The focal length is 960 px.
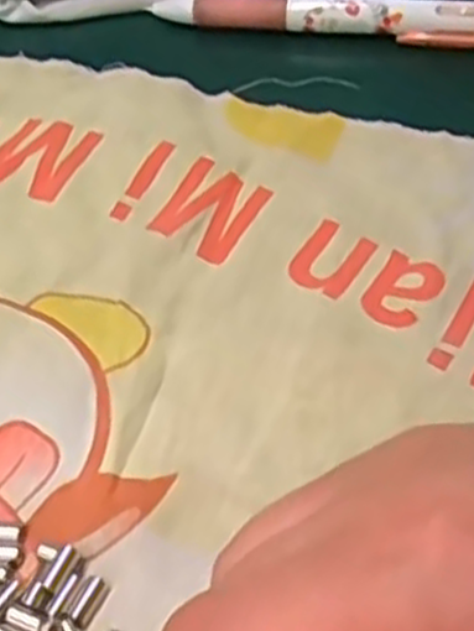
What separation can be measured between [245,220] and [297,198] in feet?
0.06

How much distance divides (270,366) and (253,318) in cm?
1.7

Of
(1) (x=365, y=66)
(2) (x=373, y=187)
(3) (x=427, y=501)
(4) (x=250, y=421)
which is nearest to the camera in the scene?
(3) (x=427, y=501)

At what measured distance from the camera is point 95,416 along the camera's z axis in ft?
0.84

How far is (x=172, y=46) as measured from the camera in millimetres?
347

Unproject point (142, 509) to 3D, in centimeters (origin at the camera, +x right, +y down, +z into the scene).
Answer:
(-2.2, 4.6, 24.0)

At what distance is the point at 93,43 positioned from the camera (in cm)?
35.0

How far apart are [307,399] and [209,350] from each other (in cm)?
3.1

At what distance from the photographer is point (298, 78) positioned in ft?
1.11

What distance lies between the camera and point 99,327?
27.5 centimetres

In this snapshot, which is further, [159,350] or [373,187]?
[373,187]

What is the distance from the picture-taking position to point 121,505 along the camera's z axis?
0.24m

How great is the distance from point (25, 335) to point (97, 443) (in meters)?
0.04

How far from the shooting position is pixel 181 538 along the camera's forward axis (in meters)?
0.24

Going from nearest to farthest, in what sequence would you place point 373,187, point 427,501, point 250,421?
point 427,501
point 250,421
point 373,187

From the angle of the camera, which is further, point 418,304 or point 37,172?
point 37,172

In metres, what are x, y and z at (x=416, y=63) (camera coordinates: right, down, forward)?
(0.064, -0.090, 0.337)

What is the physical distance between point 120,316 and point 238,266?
37 mm

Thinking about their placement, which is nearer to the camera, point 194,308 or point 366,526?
point 366,526

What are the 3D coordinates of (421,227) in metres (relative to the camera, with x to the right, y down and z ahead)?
(0.056, -0.027, 0.288)

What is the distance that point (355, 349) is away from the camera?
0.865 feet

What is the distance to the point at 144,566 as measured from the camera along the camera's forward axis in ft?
0.77

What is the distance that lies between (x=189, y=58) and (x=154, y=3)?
0.114 feet
